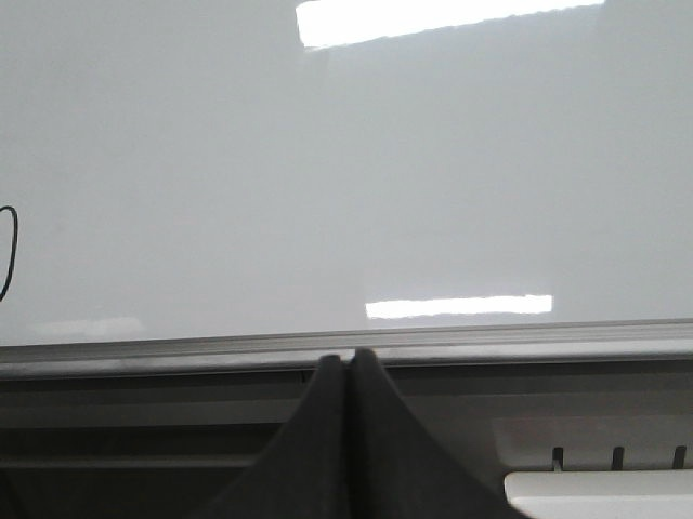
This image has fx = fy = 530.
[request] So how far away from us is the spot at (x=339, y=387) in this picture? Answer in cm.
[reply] The camera is 9.6 cm from the spot at (x=339, y=387).
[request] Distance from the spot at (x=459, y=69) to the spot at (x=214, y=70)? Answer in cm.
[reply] That's roughly 15.9 cm.
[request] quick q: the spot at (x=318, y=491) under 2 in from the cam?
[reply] Nope.
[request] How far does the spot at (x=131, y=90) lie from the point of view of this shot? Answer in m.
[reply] The spot at (x=131, y=90) sits about 0.363 m away.
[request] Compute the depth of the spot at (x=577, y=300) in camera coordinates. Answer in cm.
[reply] The spot at (x=577, y=300) sits about 29.7 cm away.
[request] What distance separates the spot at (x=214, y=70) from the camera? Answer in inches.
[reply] 13.9 in from the camera.
